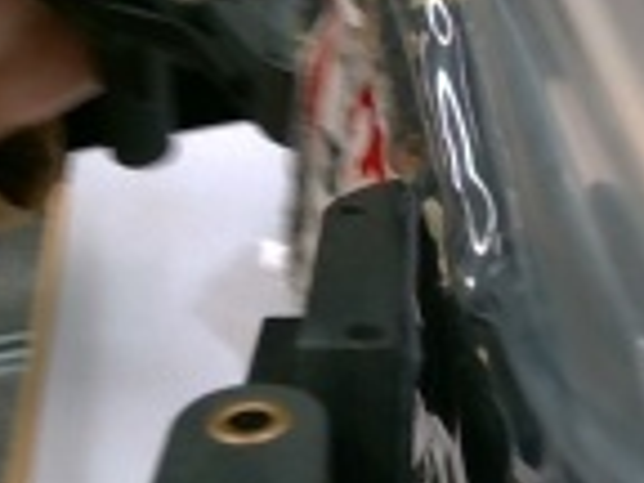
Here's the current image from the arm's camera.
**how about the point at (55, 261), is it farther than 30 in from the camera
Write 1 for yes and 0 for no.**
0

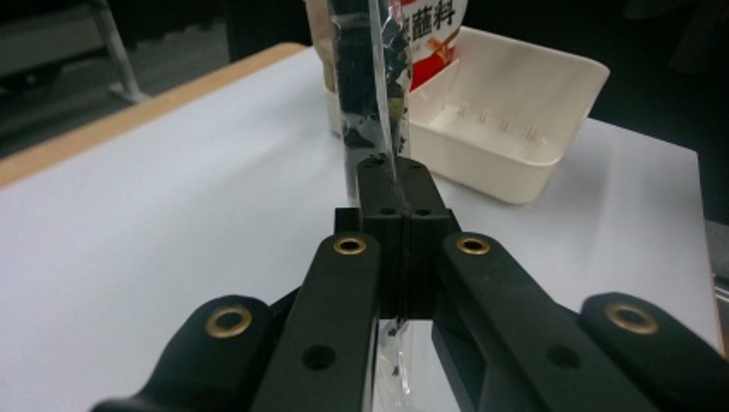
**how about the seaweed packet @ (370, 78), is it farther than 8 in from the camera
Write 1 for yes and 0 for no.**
0

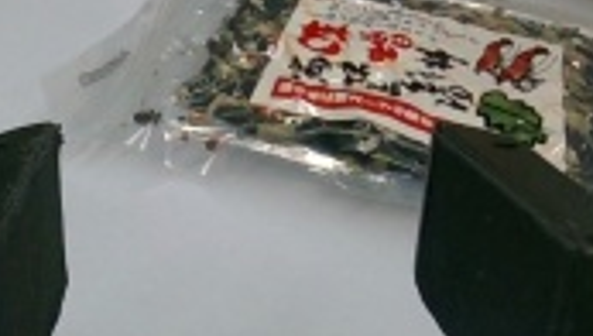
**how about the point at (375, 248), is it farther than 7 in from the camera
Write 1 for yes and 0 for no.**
1

